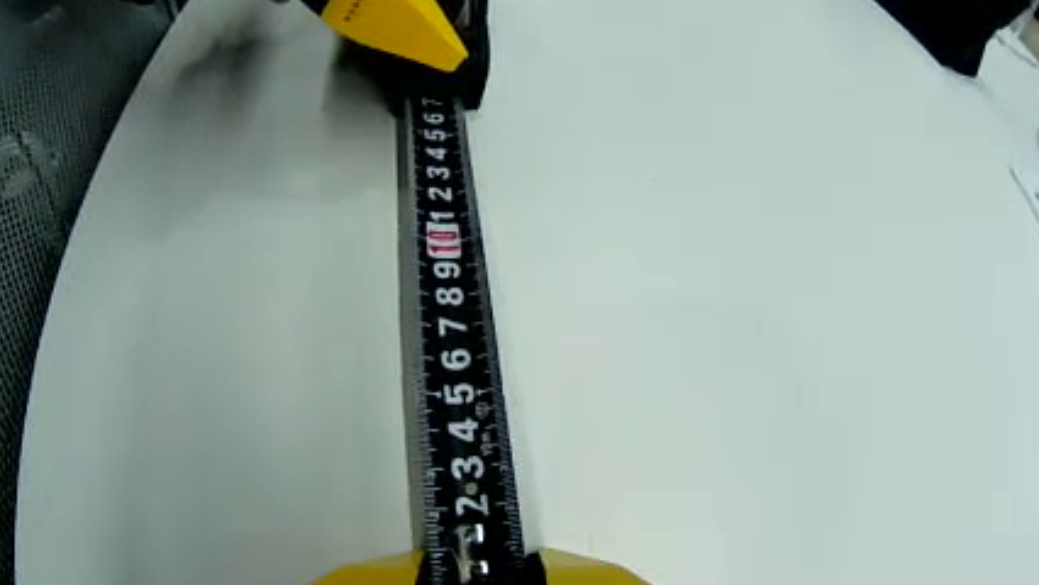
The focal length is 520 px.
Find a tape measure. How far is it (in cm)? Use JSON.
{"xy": [474, 539], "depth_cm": 11.5}
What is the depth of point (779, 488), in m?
0.130
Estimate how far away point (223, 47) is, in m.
0.239
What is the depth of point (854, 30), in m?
0.266
